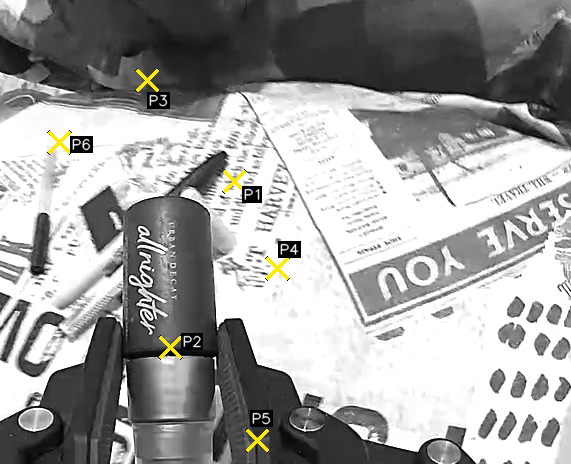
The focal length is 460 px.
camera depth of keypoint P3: 454 mm.
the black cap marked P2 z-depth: 104 mm.
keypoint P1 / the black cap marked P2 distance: 172 mm.
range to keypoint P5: 77 mm.
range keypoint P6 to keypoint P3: 153 mm.
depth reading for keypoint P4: 227 mm.
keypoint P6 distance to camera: 336 mm.
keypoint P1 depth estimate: 266 mm.
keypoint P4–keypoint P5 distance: 151 mm.
